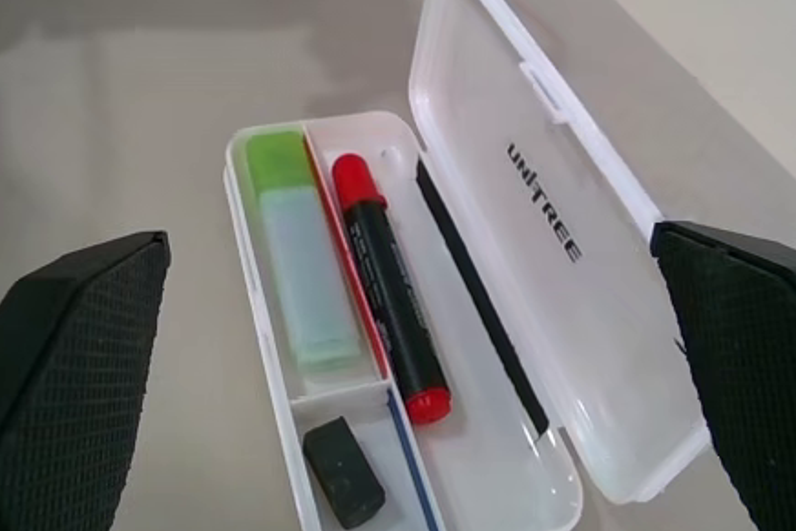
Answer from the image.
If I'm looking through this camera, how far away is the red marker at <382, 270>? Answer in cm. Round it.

28 centimetres

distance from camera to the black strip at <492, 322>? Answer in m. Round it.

0.28 metres

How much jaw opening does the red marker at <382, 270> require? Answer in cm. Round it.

2 centimetres

